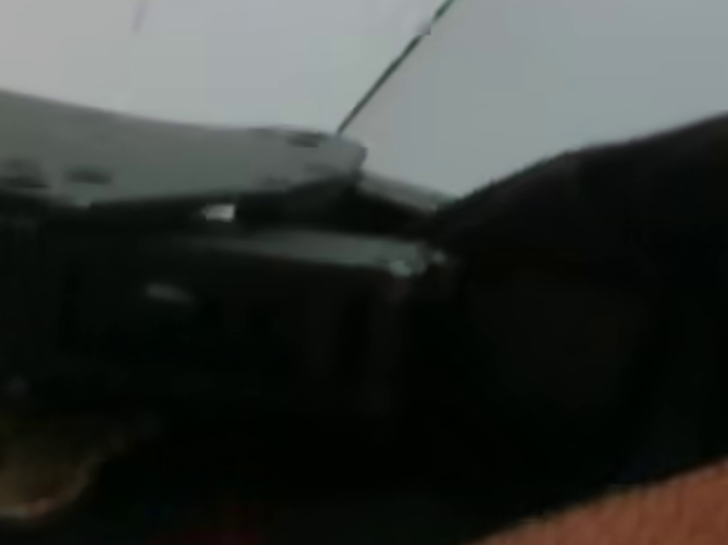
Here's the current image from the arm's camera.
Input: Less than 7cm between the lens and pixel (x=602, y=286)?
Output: no
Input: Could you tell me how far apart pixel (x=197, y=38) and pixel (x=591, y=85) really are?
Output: 23.5cm
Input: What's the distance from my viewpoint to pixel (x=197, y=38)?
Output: 83.0cm
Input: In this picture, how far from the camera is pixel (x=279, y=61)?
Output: 87.3cm
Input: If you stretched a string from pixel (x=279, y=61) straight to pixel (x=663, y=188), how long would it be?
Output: 73.7cm
